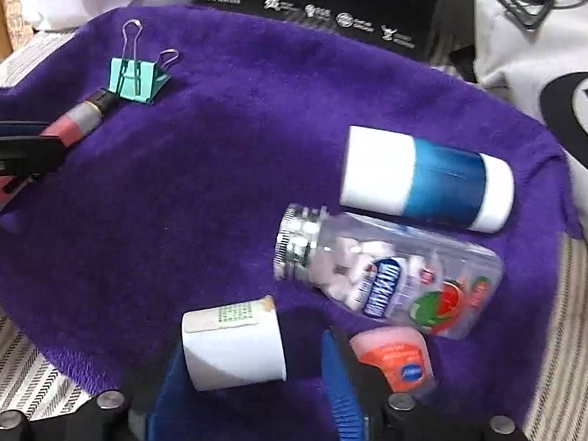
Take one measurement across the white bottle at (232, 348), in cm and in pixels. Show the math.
Real size ≈ 2.7 cm
Edges: (225, 305), (239, 386)
Size in pixels = √((239 - 225)² + (386 - 305)²) = 82 px
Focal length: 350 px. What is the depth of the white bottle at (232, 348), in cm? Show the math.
Distance from the camera = focal length × real size / size in pixels = 350 × 2.7 / 82 = 11.5 cm
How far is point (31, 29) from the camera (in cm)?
50.2
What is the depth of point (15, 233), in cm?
16.7
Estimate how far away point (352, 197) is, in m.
0.139
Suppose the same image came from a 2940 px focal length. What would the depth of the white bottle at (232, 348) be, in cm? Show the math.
Distance from the camera = focal length × real size / size in pixels = 2940 × 2.7 / 82 = 96.8 cm
